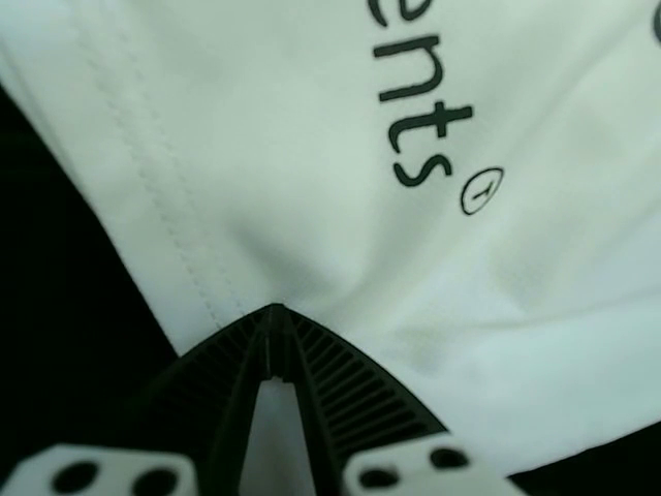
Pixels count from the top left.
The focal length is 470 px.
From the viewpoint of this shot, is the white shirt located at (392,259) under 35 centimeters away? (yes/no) Yes
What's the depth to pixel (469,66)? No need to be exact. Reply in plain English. Seen from the camera, pixel (469,66) lies at a depth of 14 centimeters.
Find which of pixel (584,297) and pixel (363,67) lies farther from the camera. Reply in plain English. Of pixel (584,297) and pixel (363,67), the one with the larger depth is pixel (584,297).
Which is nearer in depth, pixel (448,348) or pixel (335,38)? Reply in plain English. Looking at pixel (448,348) and pixel (335,38), what sits nearer the lens is pixel (335,38).
